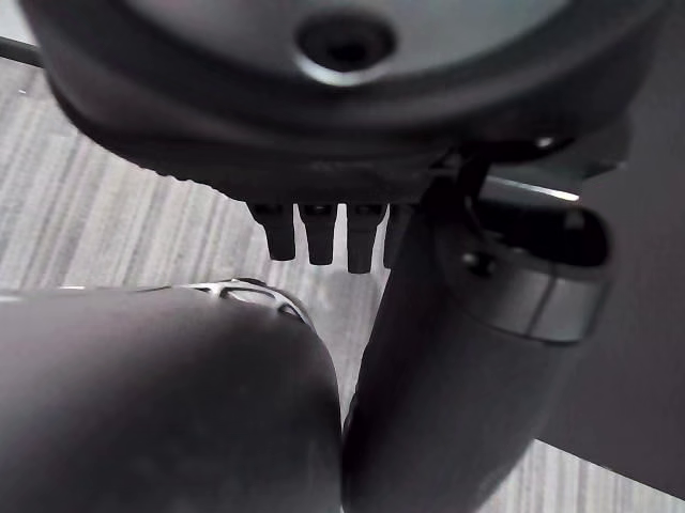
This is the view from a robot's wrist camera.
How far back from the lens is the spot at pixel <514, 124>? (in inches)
1.8 in

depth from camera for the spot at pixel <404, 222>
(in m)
0.107 m

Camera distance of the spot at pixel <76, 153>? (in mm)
671 mm

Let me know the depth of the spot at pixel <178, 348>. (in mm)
118 mm

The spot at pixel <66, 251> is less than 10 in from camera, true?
No

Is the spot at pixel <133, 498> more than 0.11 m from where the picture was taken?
No

